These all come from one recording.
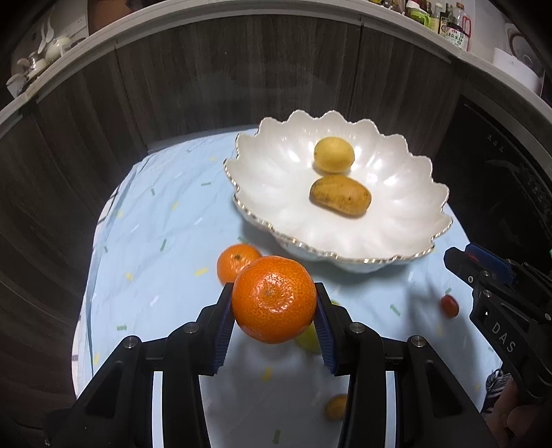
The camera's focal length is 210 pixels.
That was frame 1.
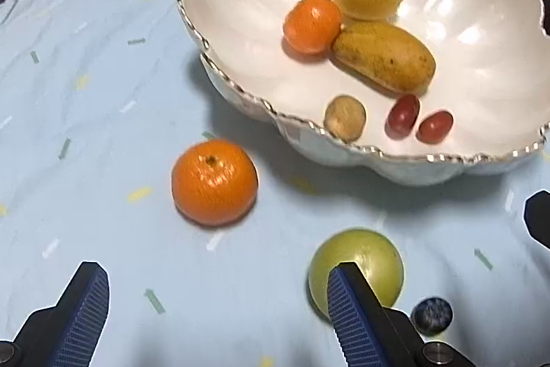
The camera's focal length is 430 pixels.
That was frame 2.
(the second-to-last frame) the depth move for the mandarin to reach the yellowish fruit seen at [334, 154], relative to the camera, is farther
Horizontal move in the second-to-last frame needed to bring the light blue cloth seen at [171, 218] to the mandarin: right.
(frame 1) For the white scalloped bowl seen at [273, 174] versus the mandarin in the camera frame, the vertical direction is up.
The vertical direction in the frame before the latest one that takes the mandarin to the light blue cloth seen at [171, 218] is up.
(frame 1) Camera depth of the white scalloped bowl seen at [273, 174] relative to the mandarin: farther.
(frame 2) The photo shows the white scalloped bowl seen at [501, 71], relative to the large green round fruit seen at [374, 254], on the right.
